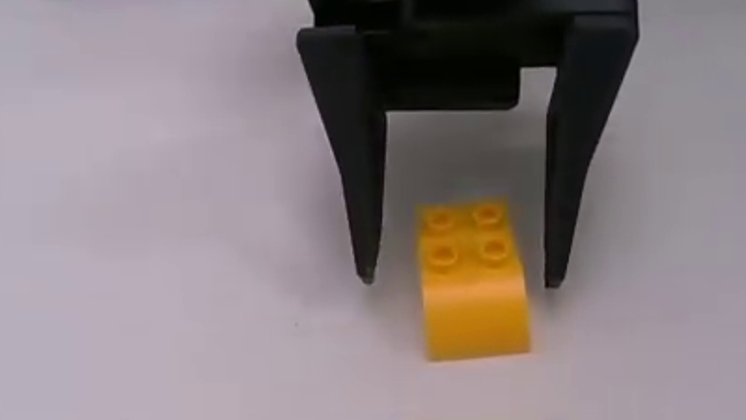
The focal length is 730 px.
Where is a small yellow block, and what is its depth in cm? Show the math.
Pixel: (469, 264)
Edges: (466, 207), (479, 355)
Apparent size = √((479 - 466)² + (355 - 207)²) = 149 px
Actual size ≈ 5.0 cm
Depth = focal length · actual size / apparent size = 730 · 5.0 / 149 = 24.5 cm
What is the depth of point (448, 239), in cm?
23.3
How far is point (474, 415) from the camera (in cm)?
21.5
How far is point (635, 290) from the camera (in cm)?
23.9
